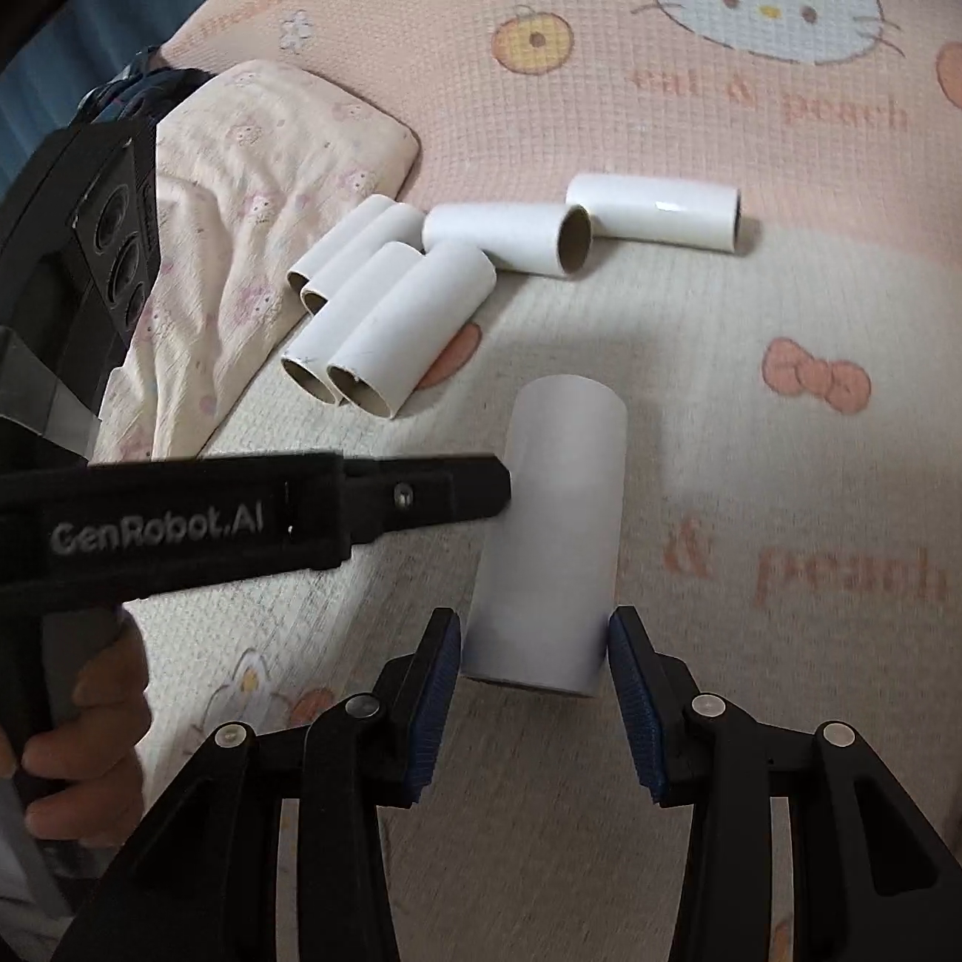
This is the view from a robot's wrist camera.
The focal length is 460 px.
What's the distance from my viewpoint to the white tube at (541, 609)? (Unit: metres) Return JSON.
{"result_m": 0.121}
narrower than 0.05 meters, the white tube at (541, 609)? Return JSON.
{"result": true}
